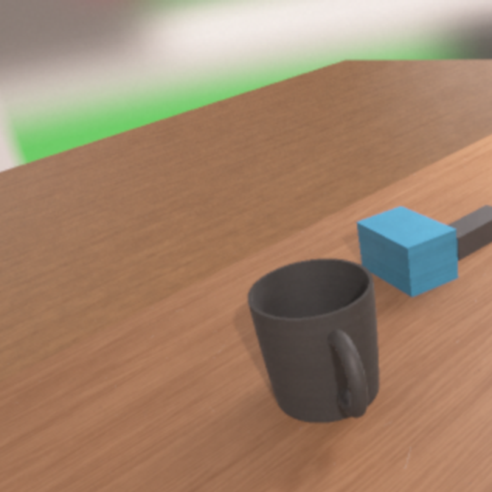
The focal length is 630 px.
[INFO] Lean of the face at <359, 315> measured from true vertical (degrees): 1°
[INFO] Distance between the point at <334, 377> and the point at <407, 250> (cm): 15.6 cm
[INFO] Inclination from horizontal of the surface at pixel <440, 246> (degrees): 89°
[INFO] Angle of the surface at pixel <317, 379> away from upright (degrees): 3°
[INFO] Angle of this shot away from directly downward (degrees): 67°
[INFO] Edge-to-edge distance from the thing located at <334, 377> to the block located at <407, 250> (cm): 9.0 cm
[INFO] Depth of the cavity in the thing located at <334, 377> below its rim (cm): 7.3 cm
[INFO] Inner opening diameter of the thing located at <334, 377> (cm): 7.2 cm
